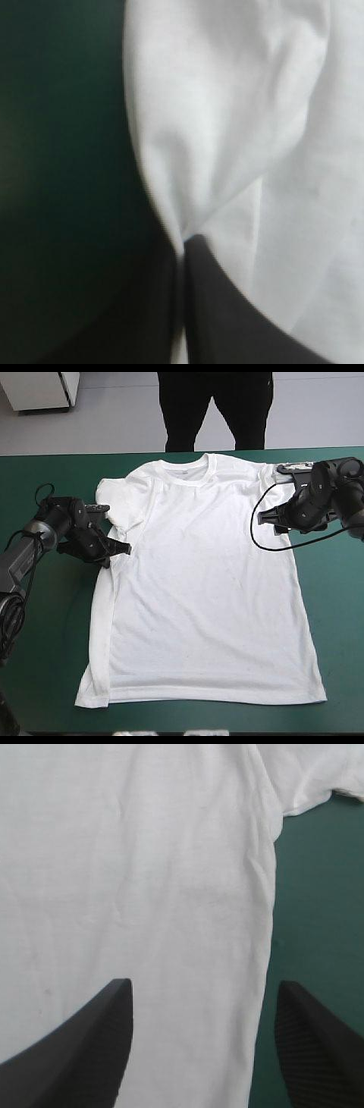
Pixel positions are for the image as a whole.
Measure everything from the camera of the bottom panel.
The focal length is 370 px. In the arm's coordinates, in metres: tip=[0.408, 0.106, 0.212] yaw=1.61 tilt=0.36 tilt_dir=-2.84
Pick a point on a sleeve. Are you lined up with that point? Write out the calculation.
Sleeve: pixel (330, 774)
Where the gripper would land: (219, 953)
Error right in the picture ≈ 0.069 m
Error up in the picture ≈ 0.118 m
Picture right, in the arm's axes = (cos(yaw), sin(yaw)) = (cos(1.61), sin(1.61)) = (-0.039, 0.999)
Picture up, in the arm's axes = (-sin(yaw), cos(yaw)) = (-0.999, -0.039)
Move = error right × picture right + error up × picture up = 0.069 × (-0.039, 0.999) + 0.118 × (-0.999, -0.039) = (-0.121, 0.064) m
Target = tip + move = (0.408, 0.106) + (-0.121, 0.064) = (0.287, 0.170) m
Length of the move = √((-0.121)² + 0.064²) = 0.137 m
Lined up (within 0.02 m)? 0.137 ≥ 0.02, so no
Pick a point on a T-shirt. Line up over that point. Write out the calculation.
T-shirt: pixel (109, 858)
Where the gripper would land: (219, 953)
Error right in the picture ≈ -0.076 m
Error up in the picture ≈ 0.063 m
Picture right, in the arm's axes = (cos(yaw), sin(yaw)) = (cos(1.61), sin(1.61)) = (-0.039, 0.999)
Picture up, in the arm's axes = (-sin(yaw), cos(yaw)) = (-0.999, -0.039)
Move = error right × picture right + error up × picture up = -0.076 × (-0.039, 0.999) + 0.063 × (-0.999, -0.039) = (-0.060, -0.078) m
Target = tip + move = (0.408, 0.106) + (-0.060, -0.078) = (0.348, 0.028) m
Length of the move = √((-0.060)² + (-0.078)²) = 0.098 m
Lined up before moving (within 0.02 m)? 0.098 ≥ 0.02, so no
